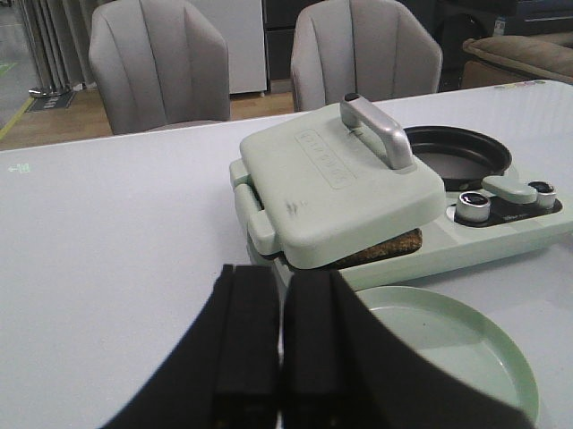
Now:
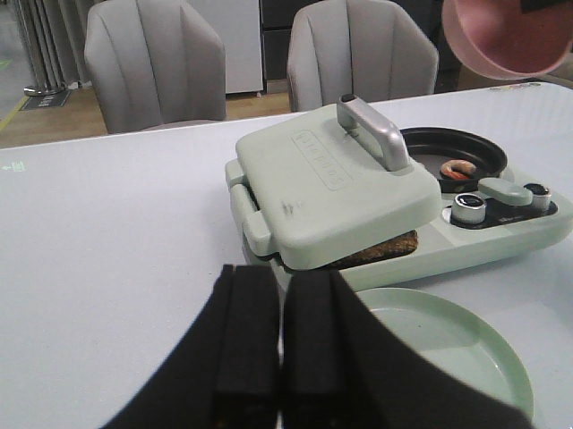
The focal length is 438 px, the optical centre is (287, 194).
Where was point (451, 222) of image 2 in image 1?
[455, 221]
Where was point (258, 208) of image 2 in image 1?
[262, 208]
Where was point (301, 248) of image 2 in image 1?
[305, 247]
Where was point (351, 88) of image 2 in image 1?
[354, 88]
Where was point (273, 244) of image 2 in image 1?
[277, 243]
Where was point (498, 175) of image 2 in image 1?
[502, 173]
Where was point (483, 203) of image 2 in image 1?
[488, 201]
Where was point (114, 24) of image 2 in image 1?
[118, 25]
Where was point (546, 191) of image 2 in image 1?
[551, 189]
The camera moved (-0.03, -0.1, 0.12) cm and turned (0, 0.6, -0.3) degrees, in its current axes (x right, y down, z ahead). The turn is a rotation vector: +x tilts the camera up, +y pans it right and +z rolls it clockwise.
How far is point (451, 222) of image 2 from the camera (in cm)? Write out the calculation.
Match in image 1: (455, 221)
Lens distortion: small
With the camera's turn undone = (455, 221) rotated by (0, -0.6, 0.3) degrees = (450, 222)
Shift in x = 450 - 451 = -1 px, too small to triangulate
Depth ≈ 46.9 cm
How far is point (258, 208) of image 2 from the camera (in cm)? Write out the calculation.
Match in image 1: (262, 208)
Lens distortion: small
With the camera's turn undone = (262, 208) rotated by (0, -0.6, 0.3) degrees = (257, 208)
Shift in x = 257 - 258 = -1 px, too small to triangulate
Depth ≈ 48.1 cm
